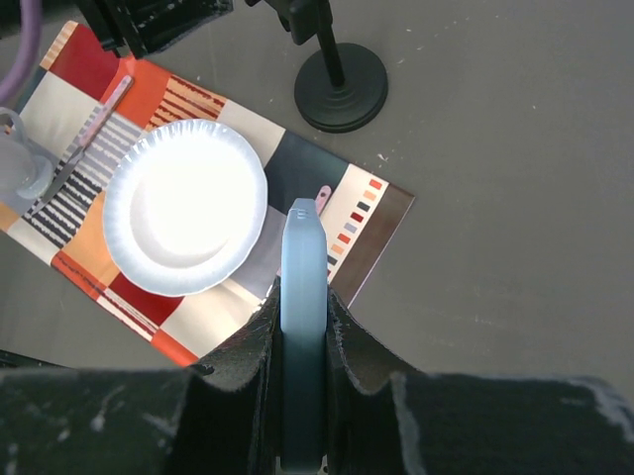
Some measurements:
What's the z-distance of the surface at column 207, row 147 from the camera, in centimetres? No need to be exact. Around 46 cm.
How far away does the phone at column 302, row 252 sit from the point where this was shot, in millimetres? It's 101 mm away.
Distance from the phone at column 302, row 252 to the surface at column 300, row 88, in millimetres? They're about 414 mm apart.
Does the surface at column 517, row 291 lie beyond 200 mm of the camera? Yes.
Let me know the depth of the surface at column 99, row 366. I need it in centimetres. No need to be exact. Close to 47 cm.
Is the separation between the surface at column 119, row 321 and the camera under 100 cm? Yes.
